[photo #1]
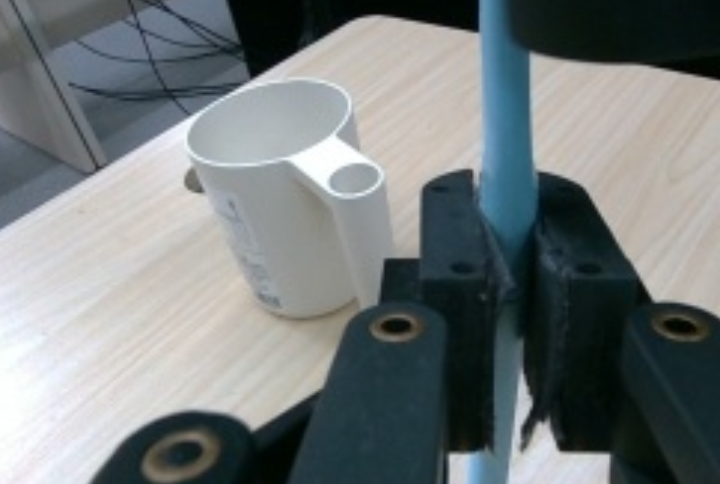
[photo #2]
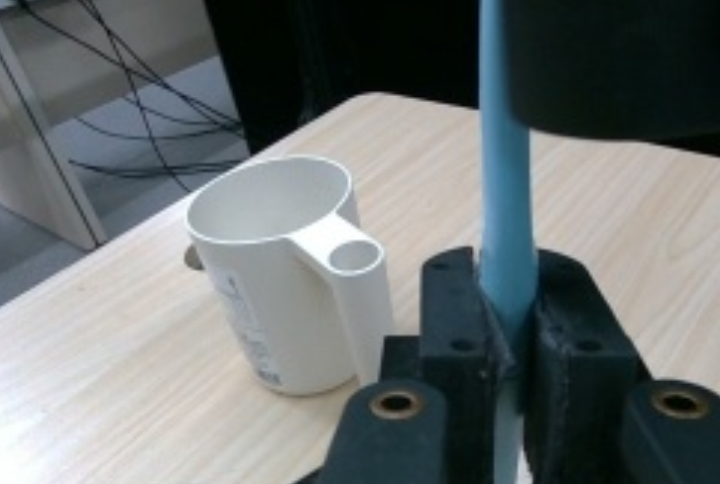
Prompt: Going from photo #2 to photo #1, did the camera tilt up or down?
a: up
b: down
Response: b

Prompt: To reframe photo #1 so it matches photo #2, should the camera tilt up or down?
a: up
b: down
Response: a

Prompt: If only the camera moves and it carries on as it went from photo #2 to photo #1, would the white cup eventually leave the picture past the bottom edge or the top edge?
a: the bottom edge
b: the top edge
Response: b

